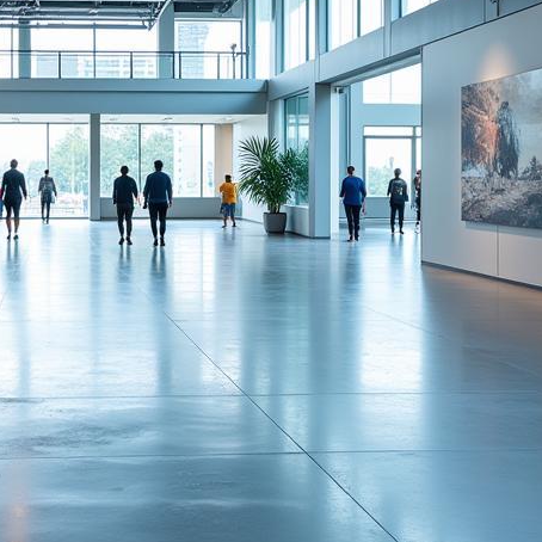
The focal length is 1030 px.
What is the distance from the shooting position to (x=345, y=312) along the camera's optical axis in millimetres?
10341

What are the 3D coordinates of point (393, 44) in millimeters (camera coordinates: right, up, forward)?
(2047, 3813, 17419)

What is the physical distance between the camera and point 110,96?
2950 centimetres

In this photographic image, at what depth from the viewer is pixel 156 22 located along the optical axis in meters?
33.4

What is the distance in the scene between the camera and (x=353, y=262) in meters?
16.9

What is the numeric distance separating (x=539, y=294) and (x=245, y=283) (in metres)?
3.49

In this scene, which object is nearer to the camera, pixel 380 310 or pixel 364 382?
pixel 364 382

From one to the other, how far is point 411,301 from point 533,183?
2.57 m

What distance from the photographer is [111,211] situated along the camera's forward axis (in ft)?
108

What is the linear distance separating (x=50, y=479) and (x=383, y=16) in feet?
48.2

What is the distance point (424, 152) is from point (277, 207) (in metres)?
8.22

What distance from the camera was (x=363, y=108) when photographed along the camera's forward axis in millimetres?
31194

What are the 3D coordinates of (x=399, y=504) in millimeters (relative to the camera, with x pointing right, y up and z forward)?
(501, -922, 4253)

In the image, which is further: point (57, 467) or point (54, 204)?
point (54, 204)

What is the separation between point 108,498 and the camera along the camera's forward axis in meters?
4.22

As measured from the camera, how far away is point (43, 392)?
20.6ft

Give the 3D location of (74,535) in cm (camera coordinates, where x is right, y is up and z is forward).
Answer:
(-72, -96, 378)

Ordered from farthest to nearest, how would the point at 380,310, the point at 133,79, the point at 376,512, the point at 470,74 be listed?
the point at 133,79 → the point at 470,74 → the point at 380,310 → the point at 376,512

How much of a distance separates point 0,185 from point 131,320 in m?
25.1

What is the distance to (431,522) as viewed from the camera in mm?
4052

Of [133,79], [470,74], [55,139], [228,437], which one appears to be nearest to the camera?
[228,437]

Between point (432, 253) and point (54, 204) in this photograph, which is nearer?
point (432, 253)

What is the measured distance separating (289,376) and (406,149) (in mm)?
25807
